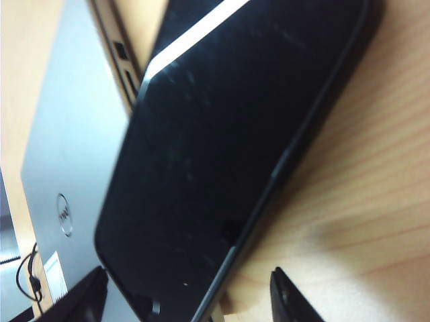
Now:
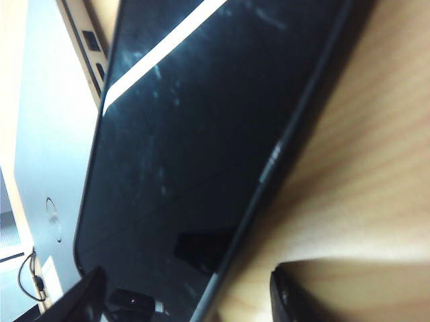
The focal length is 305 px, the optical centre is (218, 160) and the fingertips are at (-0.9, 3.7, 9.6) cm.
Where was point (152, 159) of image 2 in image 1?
[179, 151]
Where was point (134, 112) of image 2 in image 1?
[166, 111]
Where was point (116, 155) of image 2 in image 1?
[146, 149]
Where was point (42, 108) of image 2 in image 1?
[64, 109]
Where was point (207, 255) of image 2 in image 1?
[227, 229]
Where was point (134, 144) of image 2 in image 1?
[164, 139]
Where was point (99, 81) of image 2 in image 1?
[126, 85]
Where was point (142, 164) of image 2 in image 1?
[169, 155]
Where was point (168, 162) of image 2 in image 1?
[194, 155]
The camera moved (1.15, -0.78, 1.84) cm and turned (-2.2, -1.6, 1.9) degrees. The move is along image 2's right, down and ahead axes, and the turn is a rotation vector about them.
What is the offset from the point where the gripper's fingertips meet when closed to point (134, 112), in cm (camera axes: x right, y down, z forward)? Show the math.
In image 1: (166, 111)
Lens distortion: small
Without the rotation = (166, 111) rotated by (2.2, 1.6, -1.9) degrees = (173, 101)
Shift in x = 173 - 134 = 39 px
Pixels from centre = 173 - 218 = -45 px
Depth = (focal length * move right - pixels from centre * move ahead) / shift = (305 * 1.15 - (-45) * 1.84) / 39 = (350.75 - (-82.8)) / 39 = 433.55 / 39 = 11.1 cm
Right of the camera = (x - centre x) * depth / focal length = (134 - 218) * 11.1 / 305 = -3.1 cm
Down from the camera = (y - centre y) * depth / focal length = (112 - 160) * 11.1 / 305 = -1.7 cm
Offset = (right, down, depth) - fingertips = (-3.1, -1.7, 11.1) - (-0.9, 3.7, 9.6) = (-2.2, -5.4, 1.5) cm
Between the fingers? no
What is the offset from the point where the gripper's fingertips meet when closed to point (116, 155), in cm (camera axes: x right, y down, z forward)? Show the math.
In image 1: (146, 149)
Lens distortion: small
Without the rotation = (146, 149) rotated by (2.2, 1.6, -1.9) degrees = (154, 140)
Shift in x = 154 - 116 = 38 px
Pixels from centre = 154 - 218 = -64 px
Depth = (focal length * move right - pixels from centre * move ahead) / shift = (305 * 1.15 - (-64) * 1.84) / 38 = (350.75 - (-117.76)) / 38 = 468.51 / 38 = 12.3 cm
Right of the camera = (x - centre x) * depth / focal length = (116 - 218) * 12.3 / 305 = -4.1 cm
Down from the camera = (y - centre y) * depth / focal length = (155 - 160) * 12.3 / 305 = -0.2 cm
Offset = (right, down, depth) - fingertips = (-4.1, -0.2, 12.3) - (-0.9, 3.7, 9.6) = (-3.2, -3.9, 2.7) cm
Between the fingers? no
